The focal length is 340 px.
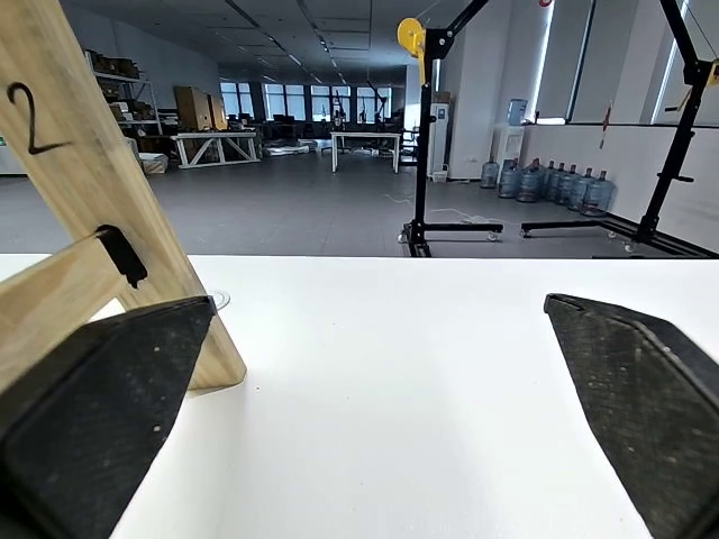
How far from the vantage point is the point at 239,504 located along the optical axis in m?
0.159

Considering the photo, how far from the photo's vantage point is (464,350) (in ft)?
0.885

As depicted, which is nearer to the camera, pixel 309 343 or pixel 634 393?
pixel 634 393

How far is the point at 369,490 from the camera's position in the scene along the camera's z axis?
166 mm

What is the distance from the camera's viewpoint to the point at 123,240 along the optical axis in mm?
176

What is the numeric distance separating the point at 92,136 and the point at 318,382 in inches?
7.08

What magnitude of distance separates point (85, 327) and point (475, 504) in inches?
6.71

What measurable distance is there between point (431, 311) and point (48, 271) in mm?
267

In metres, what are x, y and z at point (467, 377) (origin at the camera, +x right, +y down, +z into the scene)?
(0.068, 0.065, 0.242)

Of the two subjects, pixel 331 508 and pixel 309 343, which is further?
pixel 309 343

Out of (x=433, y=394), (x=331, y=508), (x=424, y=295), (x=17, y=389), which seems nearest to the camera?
(x=17, y=389)

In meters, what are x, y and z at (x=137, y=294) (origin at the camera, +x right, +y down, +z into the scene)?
(-0.125, 0.004, 0.182)

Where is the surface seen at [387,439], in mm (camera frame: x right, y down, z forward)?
(9, 86, 193)

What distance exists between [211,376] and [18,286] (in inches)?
4.87

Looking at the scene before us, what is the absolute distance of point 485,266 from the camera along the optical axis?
42.8 cm

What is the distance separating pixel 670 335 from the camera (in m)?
0.062

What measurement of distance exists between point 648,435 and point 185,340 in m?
0.100

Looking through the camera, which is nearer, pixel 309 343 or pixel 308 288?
pixel 309 343

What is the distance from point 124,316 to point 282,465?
139mm

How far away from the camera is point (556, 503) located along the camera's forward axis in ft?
0.534

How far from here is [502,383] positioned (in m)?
0.237

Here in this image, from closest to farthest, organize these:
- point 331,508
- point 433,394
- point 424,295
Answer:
1. point 331,508
2. point 433,394
3. point 424,295

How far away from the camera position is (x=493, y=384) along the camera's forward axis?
0.776 feet
